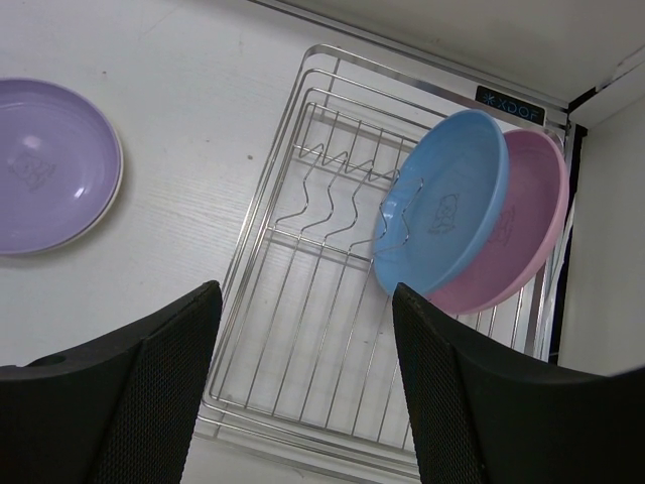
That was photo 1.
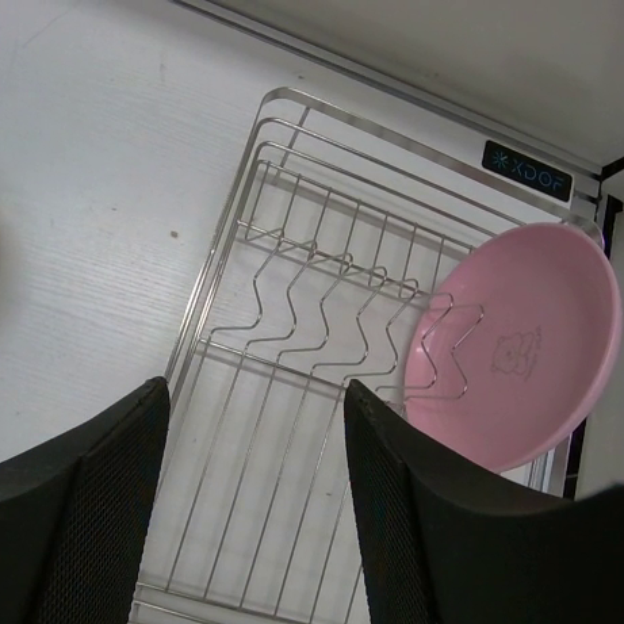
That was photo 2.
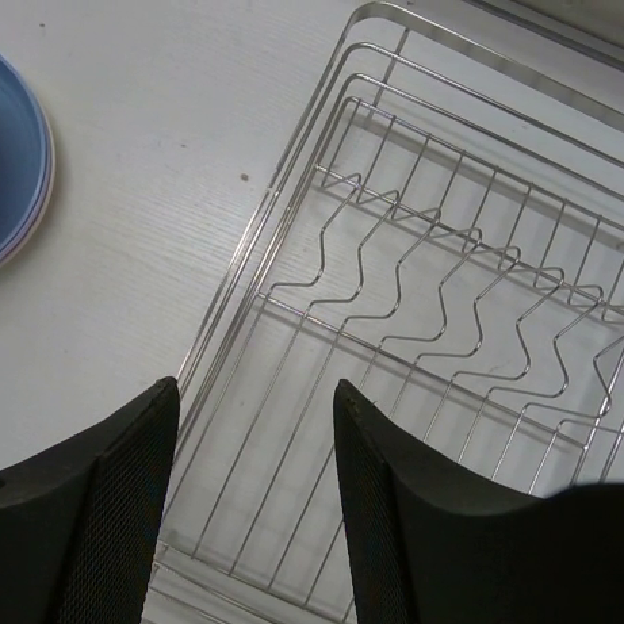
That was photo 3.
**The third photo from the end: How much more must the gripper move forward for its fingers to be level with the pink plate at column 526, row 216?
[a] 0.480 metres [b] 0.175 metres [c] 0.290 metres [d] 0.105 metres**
b

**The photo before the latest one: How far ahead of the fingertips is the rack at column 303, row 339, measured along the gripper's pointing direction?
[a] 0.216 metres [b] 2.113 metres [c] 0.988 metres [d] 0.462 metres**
a

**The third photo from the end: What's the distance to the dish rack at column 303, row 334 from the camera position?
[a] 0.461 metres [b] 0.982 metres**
a

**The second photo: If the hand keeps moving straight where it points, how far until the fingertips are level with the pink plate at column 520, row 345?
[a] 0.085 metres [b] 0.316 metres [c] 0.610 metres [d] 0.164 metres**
d

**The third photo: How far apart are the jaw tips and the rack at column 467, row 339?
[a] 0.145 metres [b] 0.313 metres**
b

